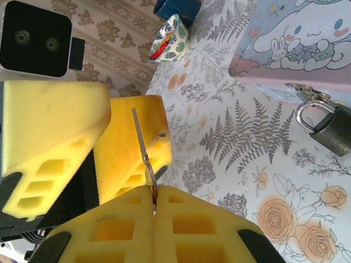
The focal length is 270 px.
<question>How much higher or lower than the tool line is the thin metal key located at column 143, row 147, as seen by the wrist camera (millimetres)?</question>
<answer>10 millimetres up</answer>
<question>From what the wrist cam shows, up or down to be dead-on the pale blue cartoon tin located at column 307, row 29?
A) up B) down</question>
<answer>A</answer>
<question>Is the pale blue cartoon tin located at column 307, row 29 still farther away than 270 millimetres along the line the tool tip is pointing?
A) Yes B) No</question>
<answer>B</answer>
<question>How far are the pincers' tips from the small dark padlock located at column 339, row 128?
A) 184 millimetres B) 107 millimetres C) 36 millimetres D) 62 millimetres</question>
<answer>A</answer>
<question>What is the lateral distance, with direction, from the gripper tips to the thin metal key located at column 143, row 147 (millimetres)?</question>
<answer>4 millimetres left</answer>
<question>to reach the pale blue cartoon tin located at column 307, row 29 do the jaws go right?
A) No B) Yes</question>
<answer>B</answer>
<question>Please report the distance between the lens and the thin metal key located at column 143, row 147.
A) 104 millimetres B) 229 millimetres</question>
<answer>A</answer>
